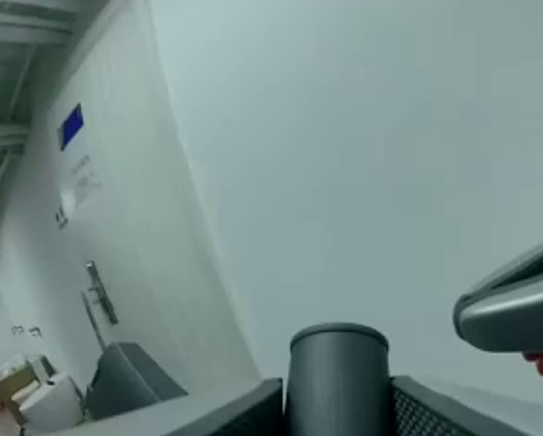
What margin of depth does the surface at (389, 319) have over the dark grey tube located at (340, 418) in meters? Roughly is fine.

about 0.60 meters

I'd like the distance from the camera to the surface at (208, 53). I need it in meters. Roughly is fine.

about 0.85 meters

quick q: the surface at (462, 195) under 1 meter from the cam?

yep

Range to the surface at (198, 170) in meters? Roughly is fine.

about 0.94 meters

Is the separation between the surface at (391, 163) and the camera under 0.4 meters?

nope

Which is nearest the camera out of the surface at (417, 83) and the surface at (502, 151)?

the surface at (502, 151)

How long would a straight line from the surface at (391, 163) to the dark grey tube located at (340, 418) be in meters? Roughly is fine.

about 0.63 meters

